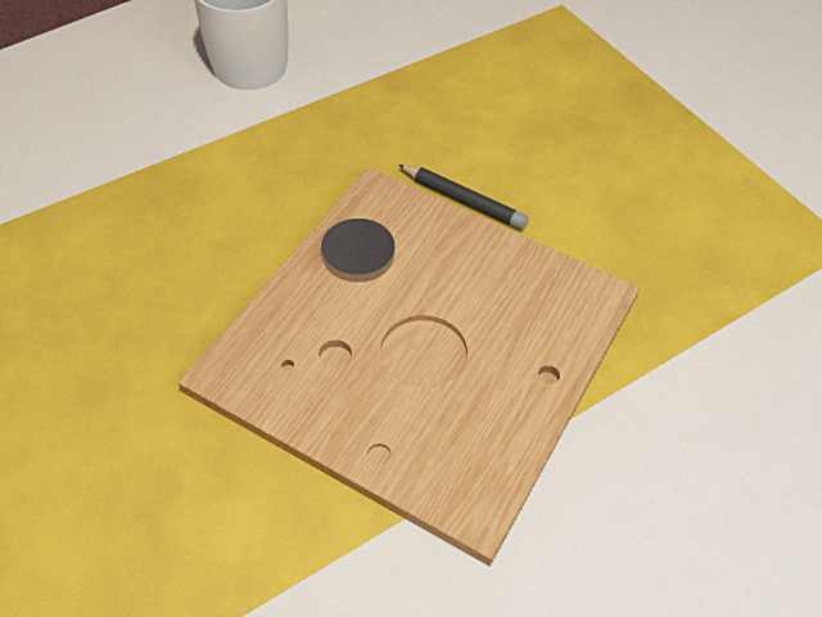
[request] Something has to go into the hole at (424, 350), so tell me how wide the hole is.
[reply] around 2.0 in
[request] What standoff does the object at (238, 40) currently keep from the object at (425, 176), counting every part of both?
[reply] around 5.1 in
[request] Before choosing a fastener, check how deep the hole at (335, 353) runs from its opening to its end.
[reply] around 0.3 in
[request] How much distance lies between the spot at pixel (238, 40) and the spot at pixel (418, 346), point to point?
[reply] around 10.6 in
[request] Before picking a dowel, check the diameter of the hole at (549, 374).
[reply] around 0.5 in
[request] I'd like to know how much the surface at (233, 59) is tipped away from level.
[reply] around 86°
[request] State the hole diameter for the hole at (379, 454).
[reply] around 0.5 in
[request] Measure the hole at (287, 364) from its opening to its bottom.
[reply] around 0.2 in
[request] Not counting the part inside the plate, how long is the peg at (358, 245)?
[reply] around 0.3 in
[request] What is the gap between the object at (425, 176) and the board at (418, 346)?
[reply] around 0.3 in
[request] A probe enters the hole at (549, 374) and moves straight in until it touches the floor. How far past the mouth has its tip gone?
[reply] around 0.3 in
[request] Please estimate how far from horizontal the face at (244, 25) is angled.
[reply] around 89°
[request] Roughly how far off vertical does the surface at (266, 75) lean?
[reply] around 8°
